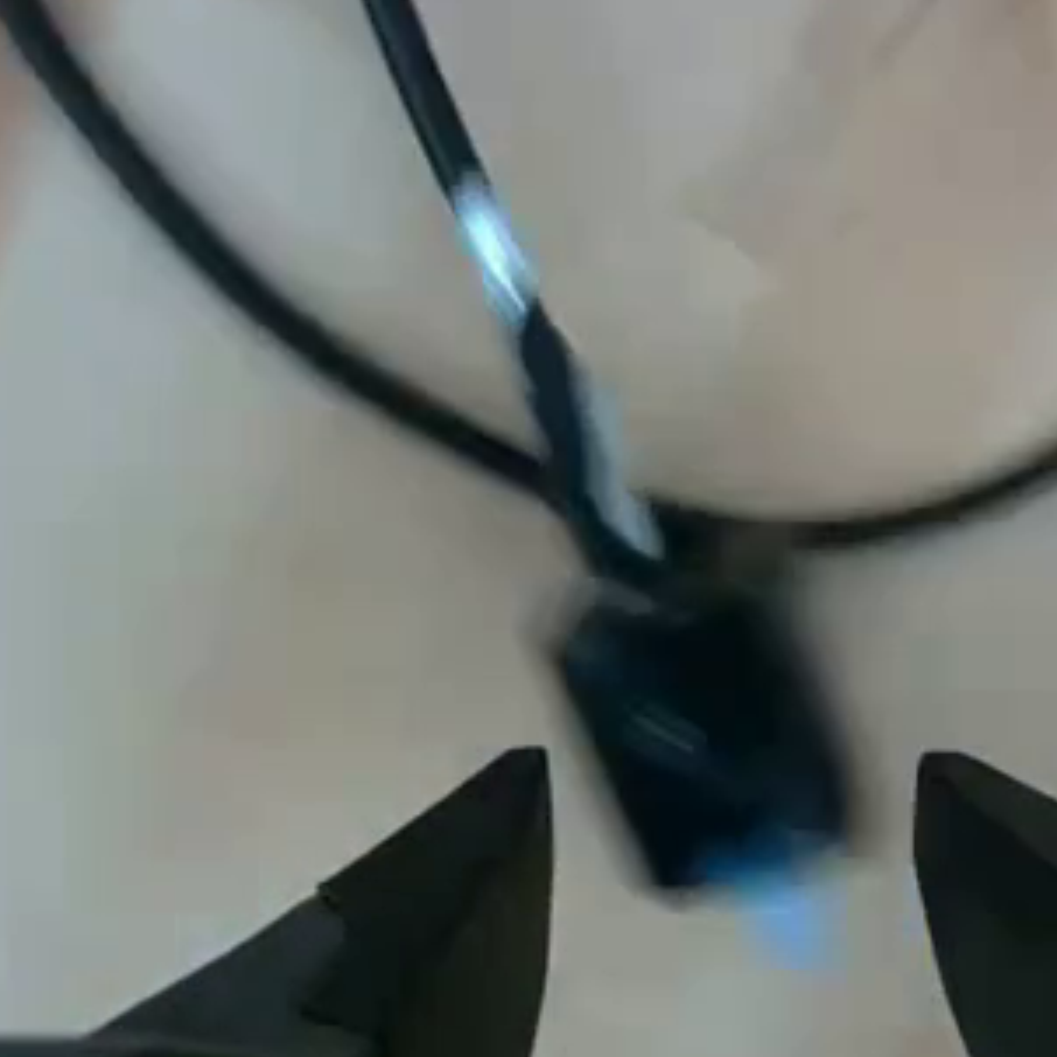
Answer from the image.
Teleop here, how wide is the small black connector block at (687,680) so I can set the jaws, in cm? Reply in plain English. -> Probably around 3.4 centimetres.
